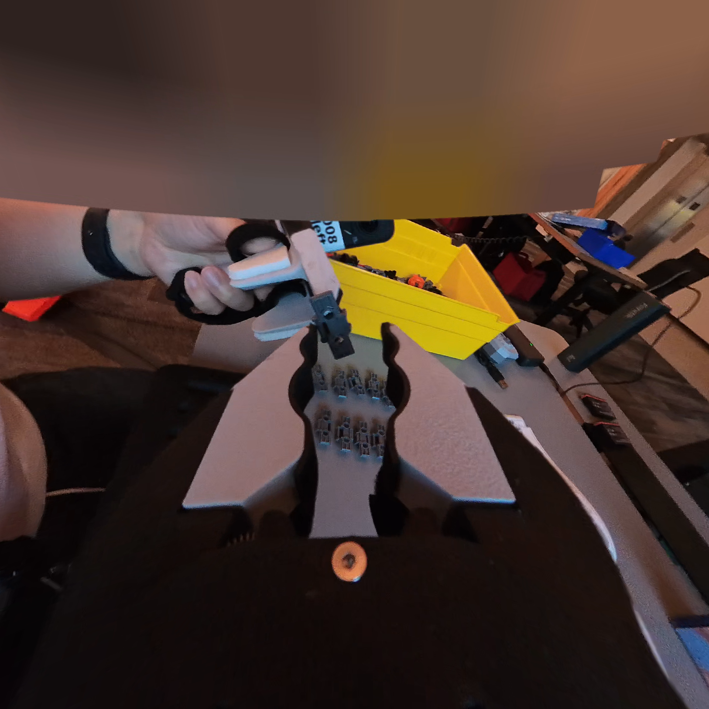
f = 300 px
Camera distance of the spot at x=368, y=523?
Answer: The spot at x=368, y=523 sits about 249 mm away.
What is the range offset of the spot at x=40, y=324 behind the spot at x=643, y=296?
Answer: Around 443 mm deeper.
Is the spot at x=47, y=461 at a shallower depth than the spot at x=673, y=427? Write 1 for yes and 0 for no.
Answer: 1
